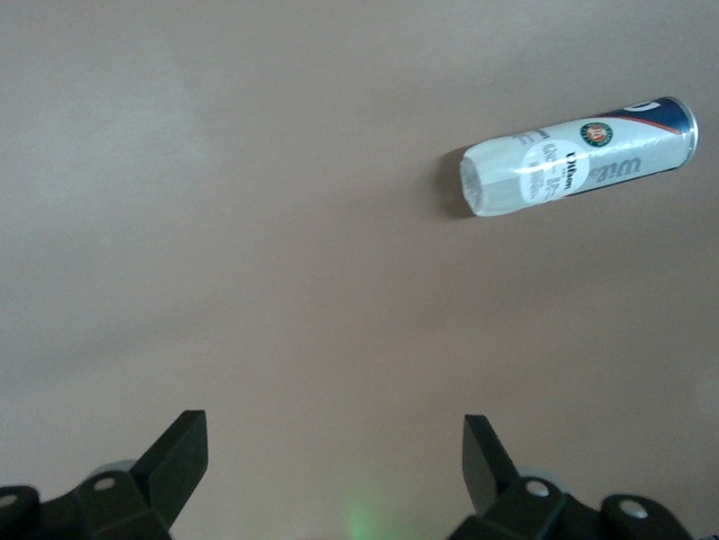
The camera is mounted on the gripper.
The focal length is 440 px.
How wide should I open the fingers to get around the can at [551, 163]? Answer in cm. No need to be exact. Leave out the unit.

7

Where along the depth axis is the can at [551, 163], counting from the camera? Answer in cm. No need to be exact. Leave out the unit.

41

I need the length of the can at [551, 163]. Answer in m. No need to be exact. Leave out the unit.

0.22

